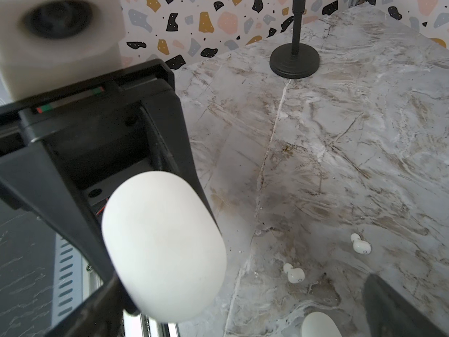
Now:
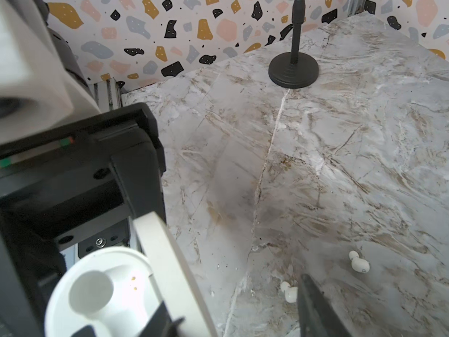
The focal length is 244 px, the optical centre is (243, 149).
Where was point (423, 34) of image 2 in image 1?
[424, 24]
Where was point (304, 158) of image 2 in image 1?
[306, 146]
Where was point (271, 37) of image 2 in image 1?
[272, 29]
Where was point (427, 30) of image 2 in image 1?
[428, 19]
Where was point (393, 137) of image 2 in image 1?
[393, 124]
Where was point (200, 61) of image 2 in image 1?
[201, 54]
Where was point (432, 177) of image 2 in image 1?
[433, 162]
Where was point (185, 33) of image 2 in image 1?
[186, 26]
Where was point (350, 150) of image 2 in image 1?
[351, 137]
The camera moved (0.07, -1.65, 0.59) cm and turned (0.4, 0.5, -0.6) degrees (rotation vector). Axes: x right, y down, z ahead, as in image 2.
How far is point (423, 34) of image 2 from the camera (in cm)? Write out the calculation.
In image 1: (424, 24)
Lens distortion: small, but non-square pixels can throw off triangulation
Depth ~ 60.8 cm
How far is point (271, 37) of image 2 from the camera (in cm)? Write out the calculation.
In image 1: (272, 29)
Lens distortion: small, but non-square pixels can throw off triangulation
Depth ~ 72.2 cm
